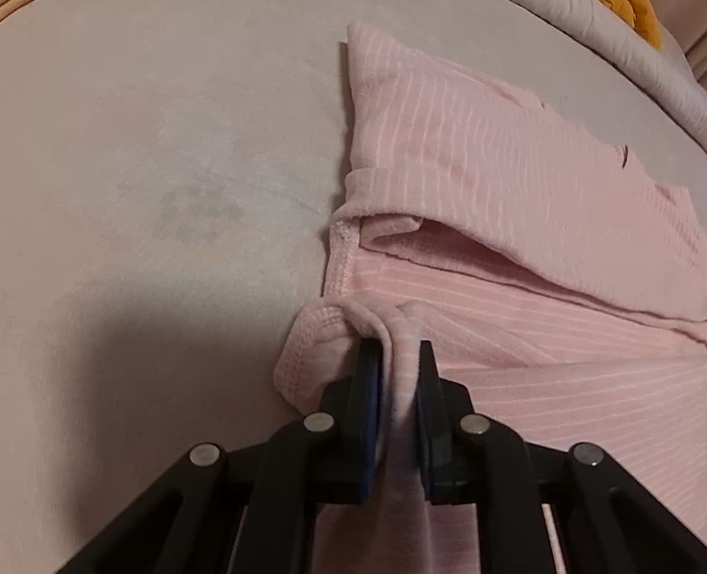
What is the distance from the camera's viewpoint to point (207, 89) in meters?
0.15

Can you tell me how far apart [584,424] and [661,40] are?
2.983 feet

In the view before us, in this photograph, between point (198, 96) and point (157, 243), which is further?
point (198, 96)

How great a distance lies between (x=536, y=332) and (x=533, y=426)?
1.67 inches

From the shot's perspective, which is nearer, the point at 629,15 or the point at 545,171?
the point at 545,171

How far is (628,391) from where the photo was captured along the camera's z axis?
12.9cm

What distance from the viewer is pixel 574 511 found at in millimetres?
53

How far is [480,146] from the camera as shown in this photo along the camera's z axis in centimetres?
14.3

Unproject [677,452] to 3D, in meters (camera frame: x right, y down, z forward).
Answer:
(0.177, 0.100, 0.131)

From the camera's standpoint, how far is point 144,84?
5.54 inches

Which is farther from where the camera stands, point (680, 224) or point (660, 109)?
point (660, 109)

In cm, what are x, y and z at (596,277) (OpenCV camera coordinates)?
(11.8, -0.3, 15.2)

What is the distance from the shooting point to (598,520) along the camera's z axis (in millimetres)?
45

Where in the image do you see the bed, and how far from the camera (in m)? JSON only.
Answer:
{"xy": [123, 155], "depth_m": 0.124}

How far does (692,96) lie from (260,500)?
2.607 feet

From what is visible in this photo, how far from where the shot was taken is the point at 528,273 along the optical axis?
0.473 ft

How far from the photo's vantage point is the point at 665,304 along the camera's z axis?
164mm

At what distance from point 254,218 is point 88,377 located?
0.268 feet
